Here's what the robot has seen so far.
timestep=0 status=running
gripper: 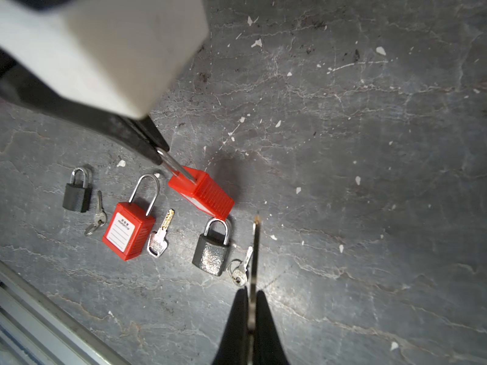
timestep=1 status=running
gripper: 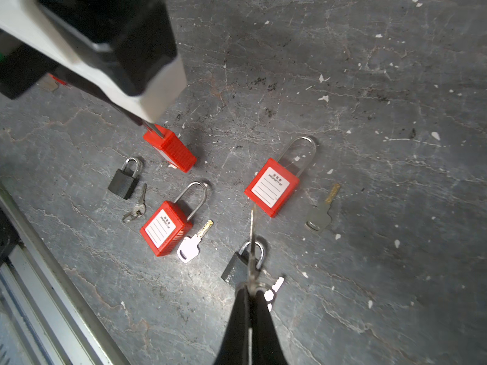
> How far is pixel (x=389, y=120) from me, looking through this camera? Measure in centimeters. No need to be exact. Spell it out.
twenty-one centimetres
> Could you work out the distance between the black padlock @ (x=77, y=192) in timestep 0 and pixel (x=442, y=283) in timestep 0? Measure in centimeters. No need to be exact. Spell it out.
thirty-seven centimetres
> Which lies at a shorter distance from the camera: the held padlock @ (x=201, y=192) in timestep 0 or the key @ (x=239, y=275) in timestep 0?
the held padlock
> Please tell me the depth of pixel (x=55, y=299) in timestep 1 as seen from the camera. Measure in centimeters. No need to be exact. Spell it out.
twenty-eight centimetres
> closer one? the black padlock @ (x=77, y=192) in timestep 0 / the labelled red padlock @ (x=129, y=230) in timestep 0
the labelled red padlock
